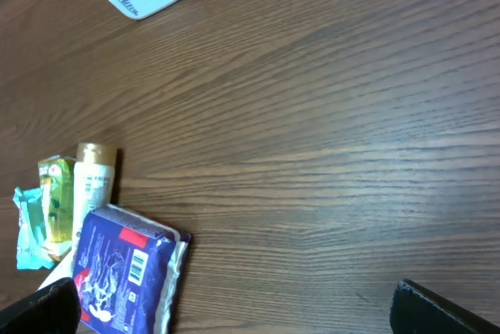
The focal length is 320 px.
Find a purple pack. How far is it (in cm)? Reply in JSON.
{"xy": [130, 254], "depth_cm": 32.6}
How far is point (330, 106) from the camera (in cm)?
29.9
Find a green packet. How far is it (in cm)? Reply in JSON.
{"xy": [58, 166], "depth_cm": 41.6}
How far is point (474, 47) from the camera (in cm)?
25.0
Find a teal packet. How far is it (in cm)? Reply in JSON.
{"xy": [33, 258], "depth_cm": 45.6}
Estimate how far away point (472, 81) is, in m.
0.249
